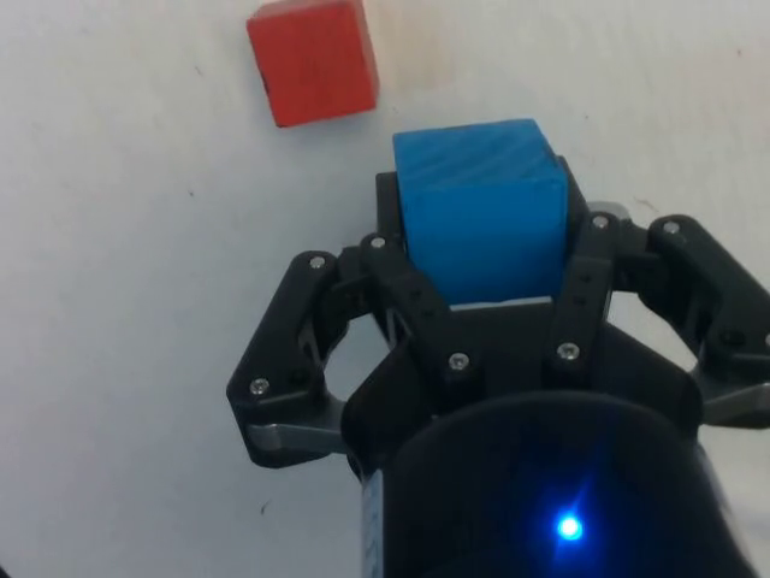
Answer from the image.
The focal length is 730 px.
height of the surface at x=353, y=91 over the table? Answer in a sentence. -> Relative to the table, the height of the surface at x=353, y=91 is 5.6 centimeters.
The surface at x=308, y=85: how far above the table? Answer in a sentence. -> The surface at x=308, y=85 is 5.6 centimeters above the table.
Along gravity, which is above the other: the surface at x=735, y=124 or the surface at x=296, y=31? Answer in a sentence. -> The one that's higher is the surface at x=296, y=31.
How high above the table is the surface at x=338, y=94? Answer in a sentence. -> Relative to the table, the height of the surface at x=338, y=94 is 5.6 centimeters.
